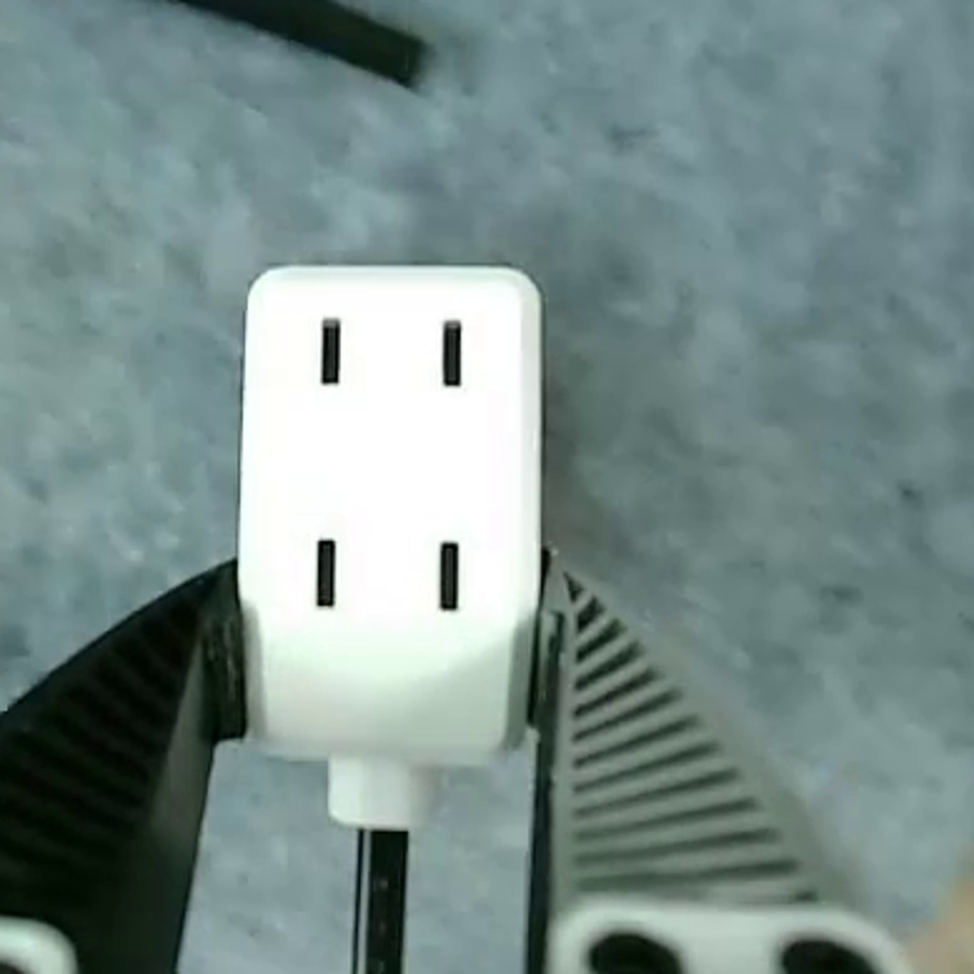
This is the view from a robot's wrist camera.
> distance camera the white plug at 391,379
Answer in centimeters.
It's 11.8cm away.
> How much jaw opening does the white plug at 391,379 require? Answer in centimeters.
It measures about 3.1cm.
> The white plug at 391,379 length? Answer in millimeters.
Maybe 60mm.
